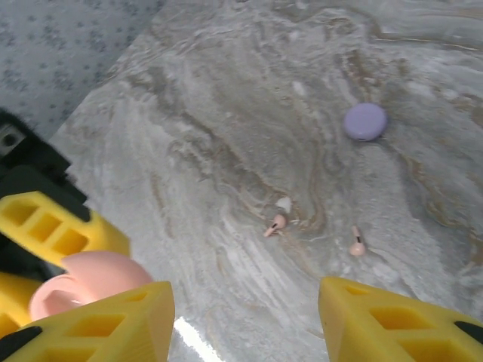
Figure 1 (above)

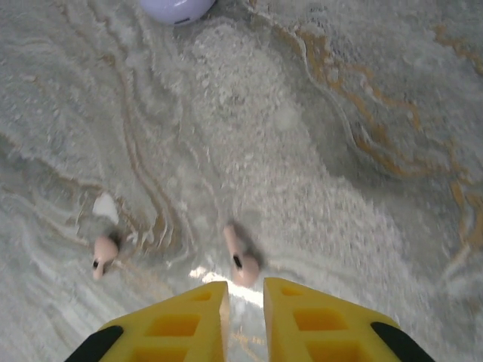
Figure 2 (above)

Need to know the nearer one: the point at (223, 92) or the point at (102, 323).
point at (223, 92)
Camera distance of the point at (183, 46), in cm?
15.8
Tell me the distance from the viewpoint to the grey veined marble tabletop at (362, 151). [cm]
13.5
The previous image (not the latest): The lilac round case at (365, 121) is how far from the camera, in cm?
35.3
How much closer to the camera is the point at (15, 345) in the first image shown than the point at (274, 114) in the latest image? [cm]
8.7
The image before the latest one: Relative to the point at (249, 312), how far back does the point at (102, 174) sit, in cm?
18.5
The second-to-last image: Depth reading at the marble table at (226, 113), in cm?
46.6
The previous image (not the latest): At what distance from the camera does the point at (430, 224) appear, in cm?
30.1
